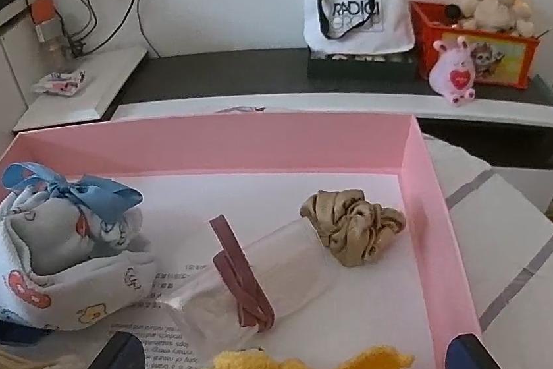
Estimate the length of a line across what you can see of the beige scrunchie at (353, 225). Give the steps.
Actual span ≈ 4.8 cm
Edges: (319, 191), (383, 249)
Apparent span = √((383 − 319)² + (249 − 191)²) = 86 px
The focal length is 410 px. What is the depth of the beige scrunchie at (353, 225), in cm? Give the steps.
Depth = focal length × actual span ÷ apparent span = 410 × 4.8 ÷ 86 = 22.9 cm
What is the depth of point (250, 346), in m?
0.195
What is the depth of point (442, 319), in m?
0.185
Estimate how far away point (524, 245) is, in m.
0.232
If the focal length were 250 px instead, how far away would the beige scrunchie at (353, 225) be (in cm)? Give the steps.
Depth = focal length × actual span ÷ apparent span = 250 × 4.8 ÷ 86 = 14.0 cm
